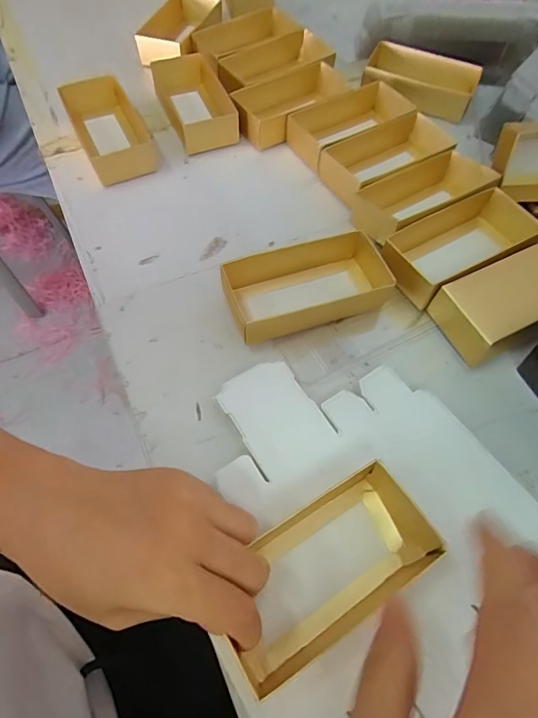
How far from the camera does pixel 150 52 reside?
0.469 m

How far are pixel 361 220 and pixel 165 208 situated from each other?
0.178m

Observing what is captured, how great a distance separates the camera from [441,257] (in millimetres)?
363

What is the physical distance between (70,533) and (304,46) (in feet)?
1.754

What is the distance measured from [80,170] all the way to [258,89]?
0.197 meters

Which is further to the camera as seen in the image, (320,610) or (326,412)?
(326,412)

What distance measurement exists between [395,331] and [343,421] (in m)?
0.092

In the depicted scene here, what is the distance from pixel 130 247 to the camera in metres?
0.361

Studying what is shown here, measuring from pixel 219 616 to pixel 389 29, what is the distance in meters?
0.583

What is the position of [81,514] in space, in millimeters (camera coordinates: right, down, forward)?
(-86, 71, 195)

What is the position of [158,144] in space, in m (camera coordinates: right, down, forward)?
(-0.110, -0.213, 0.424)

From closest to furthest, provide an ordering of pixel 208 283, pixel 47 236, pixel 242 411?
pixel 242 411, pixel 208 283, pixel 47 236

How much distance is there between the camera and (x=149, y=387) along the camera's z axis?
303mm

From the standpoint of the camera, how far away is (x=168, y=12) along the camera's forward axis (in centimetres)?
51.2

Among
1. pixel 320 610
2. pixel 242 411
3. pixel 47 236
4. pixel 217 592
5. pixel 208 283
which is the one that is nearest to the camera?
pixel 217 592

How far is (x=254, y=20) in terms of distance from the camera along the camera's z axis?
0.493m

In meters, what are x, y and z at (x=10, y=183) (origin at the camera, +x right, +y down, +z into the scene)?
(-0.538, -0.367, 0.890)

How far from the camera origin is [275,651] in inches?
8.56

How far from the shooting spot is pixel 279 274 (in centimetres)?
34.1

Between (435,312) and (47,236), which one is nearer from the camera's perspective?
(435,312)

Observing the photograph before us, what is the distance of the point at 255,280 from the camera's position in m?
0.336

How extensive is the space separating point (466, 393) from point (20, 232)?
1402 millimetres

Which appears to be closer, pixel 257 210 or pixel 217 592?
pixel 217 592
